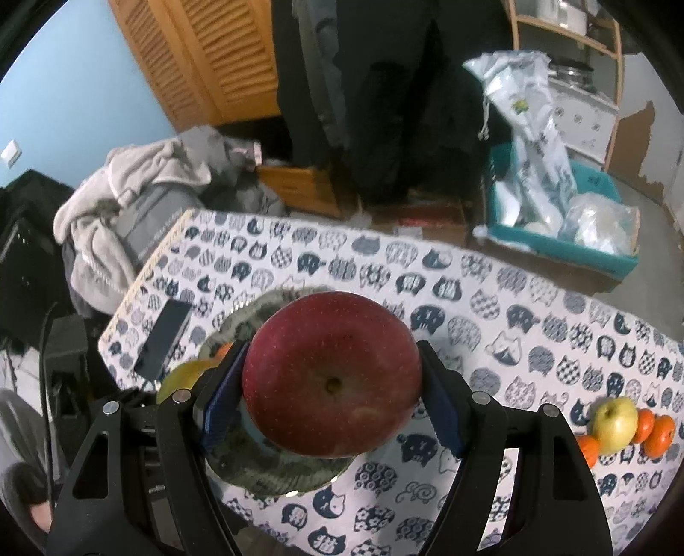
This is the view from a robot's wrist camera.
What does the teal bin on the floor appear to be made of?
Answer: The teal bin appears to be made of plastic.
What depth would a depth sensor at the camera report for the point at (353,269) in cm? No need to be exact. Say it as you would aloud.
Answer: thirty-six centimetres
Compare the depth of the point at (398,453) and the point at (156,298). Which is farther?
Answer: the point at (156,298)
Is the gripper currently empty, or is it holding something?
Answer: Holding something
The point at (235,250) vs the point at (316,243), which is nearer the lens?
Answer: the point at (316,243)
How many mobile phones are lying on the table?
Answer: There is one mobile phone lying on the table.
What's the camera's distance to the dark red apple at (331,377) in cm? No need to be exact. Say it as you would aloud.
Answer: eight centimetres
